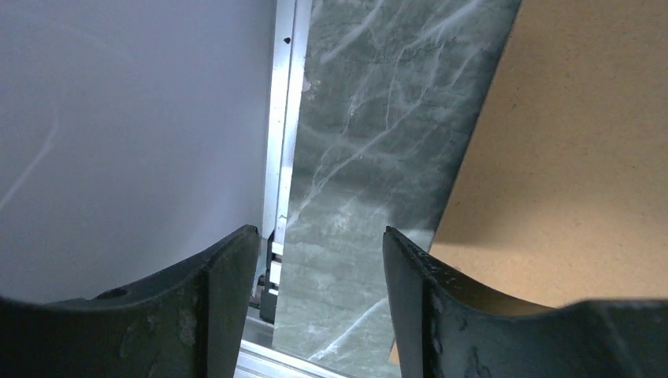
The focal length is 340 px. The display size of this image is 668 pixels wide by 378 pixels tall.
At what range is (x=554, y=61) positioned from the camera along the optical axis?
10.5cm

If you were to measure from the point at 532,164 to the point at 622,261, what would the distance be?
6.0 cm

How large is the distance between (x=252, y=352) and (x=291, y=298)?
8.2 cm

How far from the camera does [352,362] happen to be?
0.231 metres

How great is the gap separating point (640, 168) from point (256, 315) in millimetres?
223

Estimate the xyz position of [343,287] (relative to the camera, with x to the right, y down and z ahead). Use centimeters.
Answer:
(0.6, 5.4, 19.0)

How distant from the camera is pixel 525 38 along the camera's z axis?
10.4 cm

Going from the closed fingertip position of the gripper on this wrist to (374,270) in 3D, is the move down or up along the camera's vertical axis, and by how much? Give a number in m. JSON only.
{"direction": "down", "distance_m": 0.024}

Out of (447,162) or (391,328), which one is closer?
(447,162)

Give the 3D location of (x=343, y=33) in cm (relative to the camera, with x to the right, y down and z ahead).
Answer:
(0.4, -5.4, 11.7)

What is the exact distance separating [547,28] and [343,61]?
64 mm

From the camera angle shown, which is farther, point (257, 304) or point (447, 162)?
point (257, 304)

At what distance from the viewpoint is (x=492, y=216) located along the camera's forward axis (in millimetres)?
141

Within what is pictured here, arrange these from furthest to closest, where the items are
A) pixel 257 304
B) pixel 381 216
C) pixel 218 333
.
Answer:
pixel 257 304, pixel 381 216, pixel 218 333

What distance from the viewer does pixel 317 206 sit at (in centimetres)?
16.2

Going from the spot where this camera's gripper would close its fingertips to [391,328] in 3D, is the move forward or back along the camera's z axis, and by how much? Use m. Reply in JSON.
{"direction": "forward", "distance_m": 0.051}

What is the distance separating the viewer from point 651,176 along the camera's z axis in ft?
0.382

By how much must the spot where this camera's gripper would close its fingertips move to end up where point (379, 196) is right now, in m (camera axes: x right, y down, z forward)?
(0.026, -0.015, 0.001)

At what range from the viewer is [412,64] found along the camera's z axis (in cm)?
11.7

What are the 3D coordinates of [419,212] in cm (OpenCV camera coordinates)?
(3.8, 0.9, 14.9)

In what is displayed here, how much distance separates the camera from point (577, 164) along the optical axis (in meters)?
0.120

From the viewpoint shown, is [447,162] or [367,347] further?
[367,347]

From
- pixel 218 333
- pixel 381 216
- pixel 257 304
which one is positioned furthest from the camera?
pixel 257 304

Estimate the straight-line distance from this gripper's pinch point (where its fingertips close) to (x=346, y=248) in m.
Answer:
0.029

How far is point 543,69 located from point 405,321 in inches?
3.54

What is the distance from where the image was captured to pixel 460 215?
14.3cm

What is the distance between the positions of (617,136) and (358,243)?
10.9 centimetres
